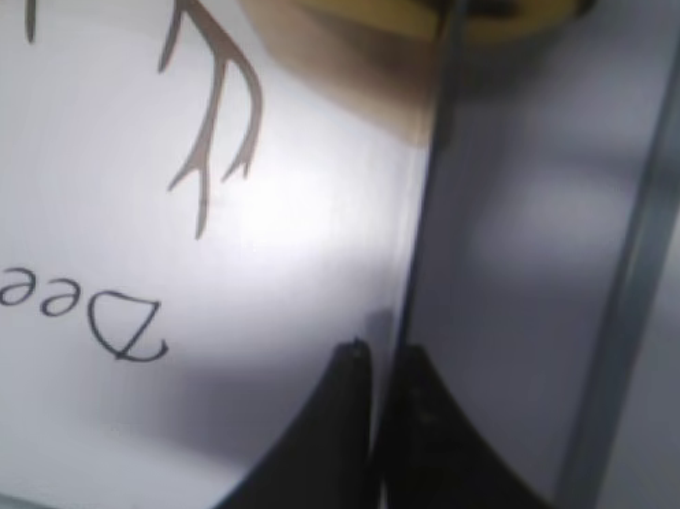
Q1. Find the distance between the thin blade at column 431, row 185 and the camera. [cm] No need to be exact.
A1. Roughly 13 centimetres.

Q2. Find the distance between pixel column 272, row 153 and the camera. [cm] No need to be exact.
A2. Roughly 13 centimetres.

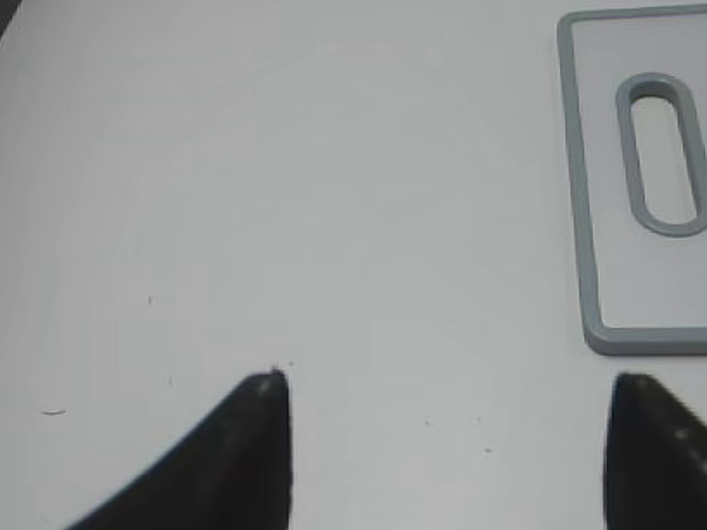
Q3. Find the distance between pixel column 232, row 411 and the camera. [cm] No need to be exact.
A3. Roughly 11 centimetres.

Q4. Find the distance between pixel column 704, row 113 and the camera. [cm] No need to be exact.
A4. Roughly 44 centimetres.

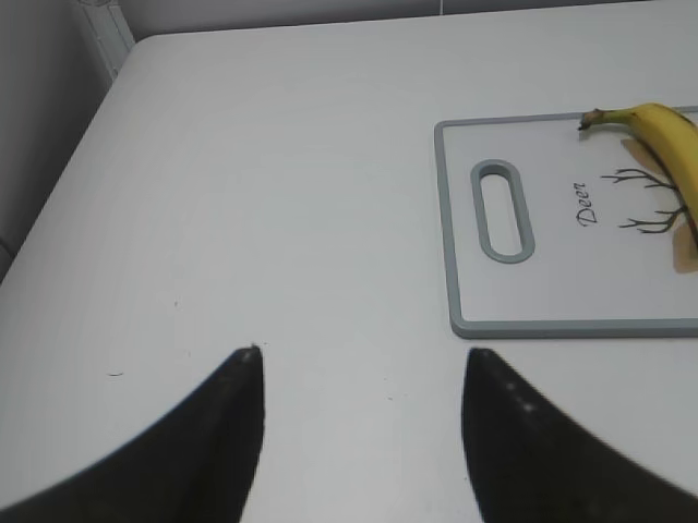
Q5. Find the distance between pixel column 122, row 376 and the camera. [cm] No need to be exact.
A5. Roughly 39 centimetres.

Q6. Find the distance between pixel column 183, row 279 and the camera. [cm] No need to be exact.
A6. Roughly 44 centimetres.

